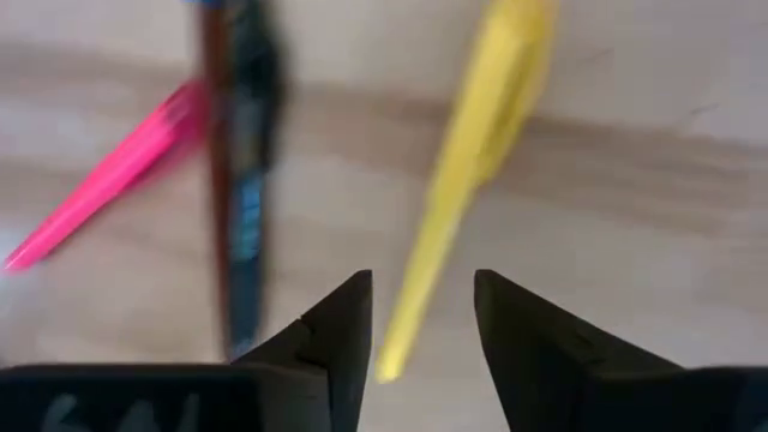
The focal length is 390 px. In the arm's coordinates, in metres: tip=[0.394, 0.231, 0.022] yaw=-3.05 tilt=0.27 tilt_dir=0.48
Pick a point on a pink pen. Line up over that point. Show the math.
Pink pen: pixel (169, 125)
Going straight down, the gripper lands at: (431, 256)
Gap right in the image: about -0.088 m
Gap up in the image: about 0.035 m
Image right, in the arm's axes = (cos(yaw), sin(yaw)) = (cos(-3.05), sin(-3.05)) = (-0.996, -0.091)
Image up, in the arm's axes = (-sin(yaw), cos(yaw)) = (0.091, -0.996)
Move = gap right * image right + gap up * image up = -0.088 * (-0.996, -0.091) + 0.035 * (0.091, -0.996) = (0.091, -0.027) m
Goal = tip + move = (0.394, 0.231) + (0.091, -0.027) = (0.485, 0.204) m
Length of the move = sqrt(0.091^2 + (-0.027)^2) = 0.095 m
Lined up already (within 0.02 m)? 0.095 >= 0.02, so no
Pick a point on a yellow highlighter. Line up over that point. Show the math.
Yellow highlighter: pixel (510, 55)
Going straight down, the gripper lands at: (431, 256)
Gap right in the image: about 0.015 m
Gap up in the image: about 0.059 m
Image right, in the arm's axes = (cos(yaw), sin(yaw)) = (cos(-3.05), sin(-3.05)) = (-0.996, -0.091)
Image up, in the arm's axes = (-sin(yaw), cos(yaw)) = (0.091, -0.996)
Move = gap right * image right + gap up * image up = 0.015 * (-0.996, -0.091) + 0.059 * (0.091, -0.996) = (-0.010, -0.060) m
Goal = tip + move = (0.394, 0.231) + (-0.010, -0.060) = (0.384, 0.171) m
Length of the move = sqrt((-0.010)^2 + (-0.060)^2) = 0.061 m
Lined up already (within 0.02 m)? 0.061 >= 0.02, so no
